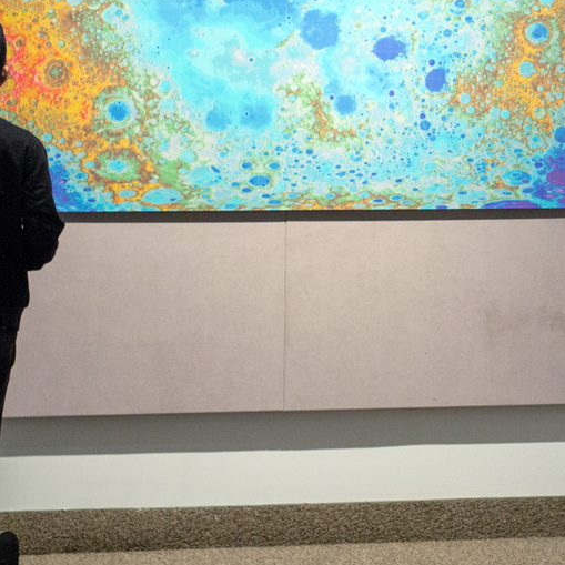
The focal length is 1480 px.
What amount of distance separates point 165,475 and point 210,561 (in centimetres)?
34

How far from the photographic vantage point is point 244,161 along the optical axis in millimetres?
4954

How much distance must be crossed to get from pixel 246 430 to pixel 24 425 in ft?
2.49

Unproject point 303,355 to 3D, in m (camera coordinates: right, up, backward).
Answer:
(0.07, -0.25, -5.08)

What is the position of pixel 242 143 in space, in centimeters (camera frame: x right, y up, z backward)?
(-13, 46, -494)

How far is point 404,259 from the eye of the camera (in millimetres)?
5123

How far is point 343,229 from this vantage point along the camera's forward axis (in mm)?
5072

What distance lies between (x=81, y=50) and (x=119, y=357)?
1.03 meters

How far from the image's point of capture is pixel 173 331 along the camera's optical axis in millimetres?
4984

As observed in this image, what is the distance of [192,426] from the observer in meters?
5.08

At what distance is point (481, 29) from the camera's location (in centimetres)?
506

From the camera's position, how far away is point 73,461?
16.5ft

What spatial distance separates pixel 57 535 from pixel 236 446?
0.68m

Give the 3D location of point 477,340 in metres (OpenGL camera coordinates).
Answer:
(0.68, -0.20, -5.19)

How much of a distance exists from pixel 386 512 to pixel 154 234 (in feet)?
4.16

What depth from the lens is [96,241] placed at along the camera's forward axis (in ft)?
16.1

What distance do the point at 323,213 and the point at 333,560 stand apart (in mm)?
1156

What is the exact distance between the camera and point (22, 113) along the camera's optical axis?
4.78 m
